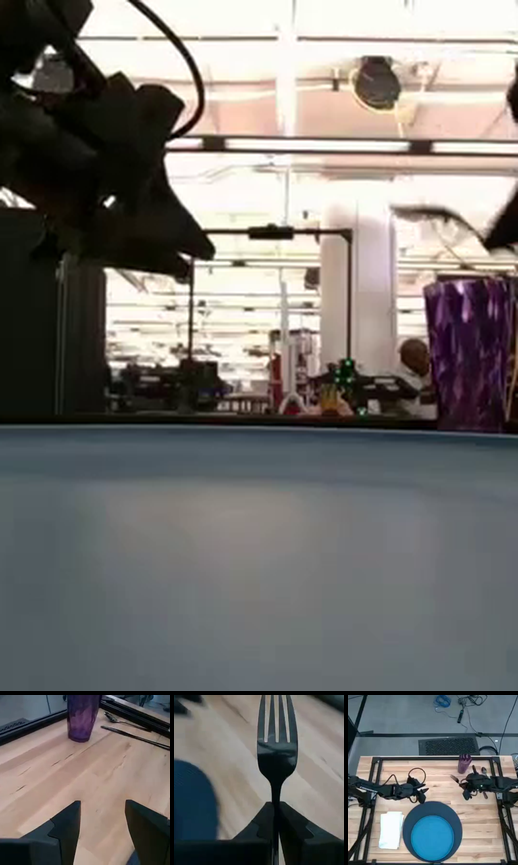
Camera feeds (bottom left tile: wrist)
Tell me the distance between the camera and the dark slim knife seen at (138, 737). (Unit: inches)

18.4 in

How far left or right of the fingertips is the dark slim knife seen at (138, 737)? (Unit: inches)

right: 5.4 in

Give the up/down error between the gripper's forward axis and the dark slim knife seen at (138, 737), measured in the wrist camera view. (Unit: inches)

up: 0.9 in

